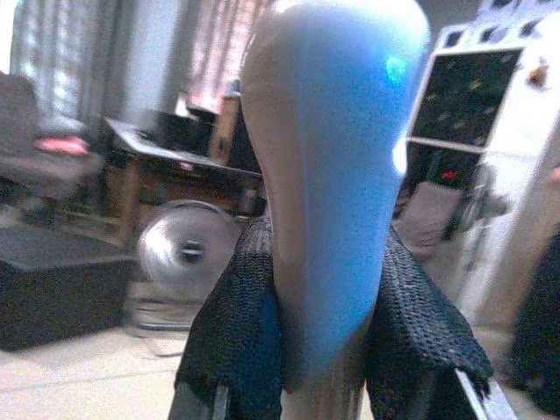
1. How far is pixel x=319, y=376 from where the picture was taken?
2.7 in
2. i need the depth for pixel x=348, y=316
2.4 in
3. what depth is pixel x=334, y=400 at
2.8 in
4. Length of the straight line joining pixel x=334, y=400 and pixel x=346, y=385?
0.2 in
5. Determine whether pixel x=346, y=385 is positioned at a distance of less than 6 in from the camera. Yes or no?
yes
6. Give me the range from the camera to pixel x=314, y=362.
2.6 in
